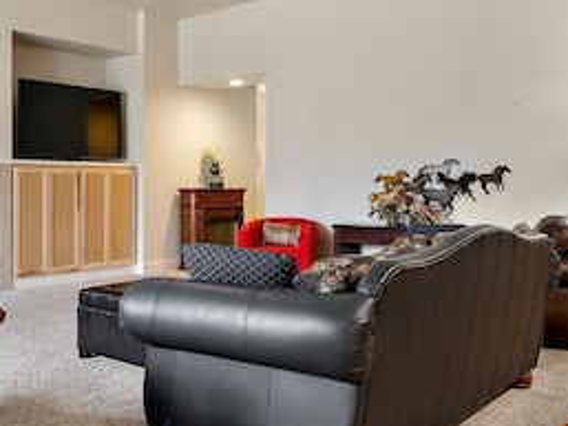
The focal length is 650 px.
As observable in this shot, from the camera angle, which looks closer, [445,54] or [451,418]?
[451,418]

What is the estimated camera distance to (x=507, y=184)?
18.4 ft

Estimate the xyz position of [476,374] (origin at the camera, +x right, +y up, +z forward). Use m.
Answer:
(0.76, -0.65, 2.83)

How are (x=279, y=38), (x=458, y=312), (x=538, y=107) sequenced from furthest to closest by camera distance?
1. (x=279, y=38)
2. (x=538, y=107)
3. (x=458, y=312)

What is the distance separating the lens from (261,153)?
968cm

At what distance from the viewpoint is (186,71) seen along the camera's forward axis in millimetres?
7693

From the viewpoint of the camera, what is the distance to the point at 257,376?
2158 mm

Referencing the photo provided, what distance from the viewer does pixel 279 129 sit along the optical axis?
6.85 metres

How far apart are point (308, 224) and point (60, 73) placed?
3.31 metres

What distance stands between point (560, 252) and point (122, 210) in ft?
14.8

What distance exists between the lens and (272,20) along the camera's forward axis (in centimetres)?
693

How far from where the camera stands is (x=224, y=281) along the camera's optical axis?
2.33 m

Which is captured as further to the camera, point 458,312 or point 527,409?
point 527,409

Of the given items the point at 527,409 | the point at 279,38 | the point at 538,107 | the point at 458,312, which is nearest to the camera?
the point at 458,312

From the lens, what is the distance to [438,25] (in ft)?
19.2

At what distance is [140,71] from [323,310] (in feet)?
19.5

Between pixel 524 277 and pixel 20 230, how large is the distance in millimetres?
4765

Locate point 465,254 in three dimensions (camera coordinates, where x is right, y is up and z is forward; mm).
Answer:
(620, -142, 2429)

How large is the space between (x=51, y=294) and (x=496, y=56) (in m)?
4.41

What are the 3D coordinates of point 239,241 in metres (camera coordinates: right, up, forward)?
(-0.48, -0.28, 6.65)

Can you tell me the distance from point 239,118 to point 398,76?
302cm

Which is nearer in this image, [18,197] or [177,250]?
[18,197]

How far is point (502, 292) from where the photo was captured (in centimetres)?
288
